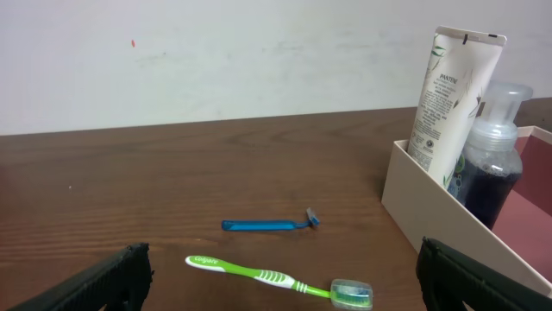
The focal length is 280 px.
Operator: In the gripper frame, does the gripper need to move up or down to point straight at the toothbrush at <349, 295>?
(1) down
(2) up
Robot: 1
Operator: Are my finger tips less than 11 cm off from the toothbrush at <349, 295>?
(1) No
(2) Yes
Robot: 1
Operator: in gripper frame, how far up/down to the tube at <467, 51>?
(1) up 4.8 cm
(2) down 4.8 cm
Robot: 1
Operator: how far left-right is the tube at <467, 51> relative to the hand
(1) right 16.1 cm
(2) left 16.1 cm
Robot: 1
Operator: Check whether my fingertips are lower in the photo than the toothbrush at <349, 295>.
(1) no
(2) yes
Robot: 1
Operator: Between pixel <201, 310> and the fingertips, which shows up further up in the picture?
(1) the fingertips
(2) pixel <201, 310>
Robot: 1
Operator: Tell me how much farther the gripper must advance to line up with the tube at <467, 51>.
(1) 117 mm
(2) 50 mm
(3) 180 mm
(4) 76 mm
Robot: 3
